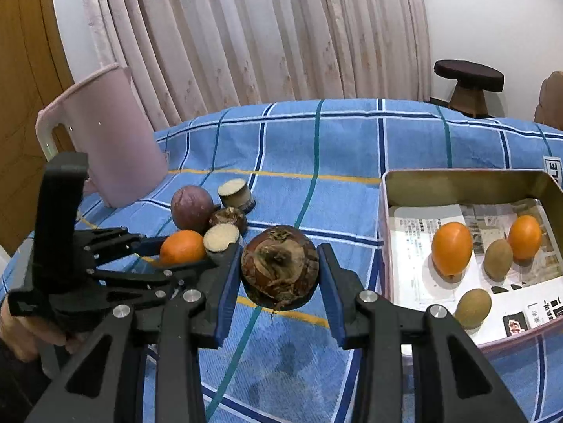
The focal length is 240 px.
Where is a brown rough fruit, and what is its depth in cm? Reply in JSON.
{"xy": [280, 260], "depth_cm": 10.2}
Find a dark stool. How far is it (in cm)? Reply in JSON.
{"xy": [472, 89], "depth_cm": 124.1}
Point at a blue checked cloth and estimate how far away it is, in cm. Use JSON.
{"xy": [313, 162], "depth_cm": 28.3}
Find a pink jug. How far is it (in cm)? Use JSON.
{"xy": [101, 116], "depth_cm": 26.9}
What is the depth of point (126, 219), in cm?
29.6
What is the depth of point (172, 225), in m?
0.266
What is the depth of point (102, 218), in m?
0.323
